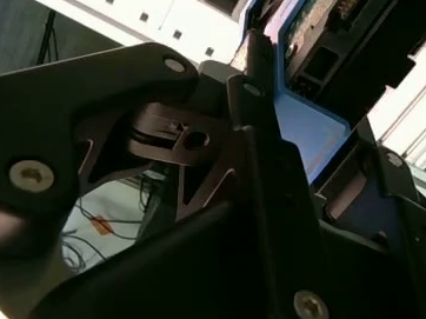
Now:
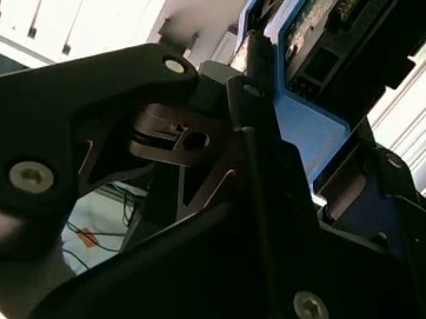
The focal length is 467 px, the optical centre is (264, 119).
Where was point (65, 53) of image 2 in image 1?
[109, 2]
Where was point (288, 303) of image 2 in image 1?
on the gripper
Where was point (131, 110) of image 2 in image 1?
on the gripper
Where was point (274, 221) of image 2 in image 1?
on the gripper
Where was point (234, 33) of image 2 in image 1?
out of view
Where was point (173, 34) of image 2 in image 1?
out of view
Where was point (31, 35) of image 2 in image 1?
out of view
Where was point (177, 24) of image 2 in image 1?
out of view
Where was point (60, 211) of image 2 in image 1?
on the gripper
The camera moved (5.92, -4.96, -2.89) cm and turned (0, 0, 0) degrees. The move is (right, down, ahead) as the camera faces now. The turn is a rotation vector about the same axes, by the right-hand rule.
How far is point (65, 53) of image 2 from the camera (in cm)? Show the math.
Same point in image 1: (109, 2)
Lens distortion: small
With the camera's turn undone = (109, 2) rotated by (0, 0, 0) degrees = (109, 2)
Parallax in y = 2 − 53 = -51 px
Pixels from centre = 2 − 119 = -117 px
Depth = (focal length × move down − pixels from centre × move ahead) ÷ parallax = (467 × (-4.96) − (-117) × (-2.89)) ÷ (-51) = (-2316.32 − 338.13) ÷ (-51) = -2654.45 ÷ (-51) = 52.0 cm
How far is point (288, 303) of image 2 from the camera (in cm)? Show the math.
Same point in image 1: it moves with the camera, so can't triangulate
Estimated depth ≈ 6.6 cm
